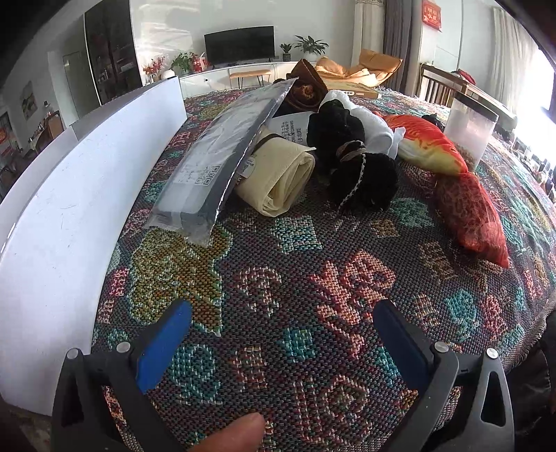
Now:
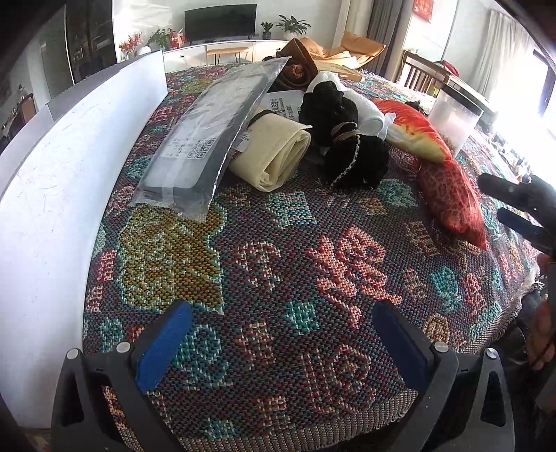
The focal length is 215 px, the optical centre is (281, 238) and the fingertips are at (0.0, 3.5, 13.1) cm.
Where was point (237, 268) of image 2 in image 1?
[238, 293]
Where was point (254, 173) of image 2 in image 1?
[258, 198]
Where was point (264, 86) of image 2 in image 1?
[270, 109]
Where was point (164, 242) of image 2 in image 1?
[172, 264]
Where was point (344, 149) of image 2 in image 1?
[349, 170]
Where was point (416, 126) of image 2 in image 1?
[429, 140]
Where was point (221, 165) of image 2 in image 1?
[224, 191]
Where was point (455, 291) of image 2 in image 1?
[472, 316]
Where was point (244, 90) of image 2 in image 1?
[251, 114]
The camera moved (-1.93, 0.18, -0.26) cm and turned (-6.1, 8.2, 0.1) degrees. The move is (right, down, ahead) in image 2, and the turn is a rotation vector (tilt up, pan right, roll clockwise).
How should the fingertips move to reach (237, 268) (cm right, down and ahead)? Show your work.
In image 1: (238, 293)
Lens distortion: small
Corrected for the turn = (238, 293) rotated by (6.1, -8.2, -0.1) degrees = (206, 271)
Parallax in x = 206 - 237 = -31 px
Pixels from centre = 206 - 281 = -75 px
Depth = (focal length × move right - pixels from centre × move ahead) / parallax = (215 × (-1.93) - (-75) × (-0.26)) / (-31) = (-414.95 - 19.5) / (-31) = -434.45 / (-31) = 14.0 cm
Right of the camera = (x - centre x) × depth / focal length = (237 - 281) × 14.0 / 215 = -2.9 cm
Down from the camera = (y - centre y) × depth / focal length = (268 - 238) × 14.0 / 215 = 2.0 cm
Offset = (right, down, depth) - fingertips = (-2.9, 2.0, 14.0) - (0.0, 3.5, 13.1) = (-2.9, -1.5, 0.9) cm
Between the fingers? maybe
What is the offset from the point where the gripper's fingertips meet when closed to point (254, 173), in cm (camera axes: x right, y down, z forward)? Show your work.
In image 1: (258, 198)
Lens distortion: small
Corrected for the turn = (258, 198) rotated by (6.1, -8.2, -0.1) degrees = (225, 172)
Parallax in x = 225 - 254 = -29 px
Pixels from centre = 225 - 281 = -56 px
Depth = (focal length × move right - pixels from centre × move ahead) / parallax = (215 × (-1.93) - (-56) × (-0.26)) / (-29) = (-414.95 - 14.56) / (-29) = -429.51 / (-29) = 14.8 cm
Right of the camera ≈ -1.9 cm
Down from the camera ≈ -4.7 cm
Offset = (right, down, depth) - fingertips = (-1.9, -4.7, 14.8) - (0.0, 3.5, 13.1) = (-1.9, -8.2, 1.7) cm
Between the fingers? no
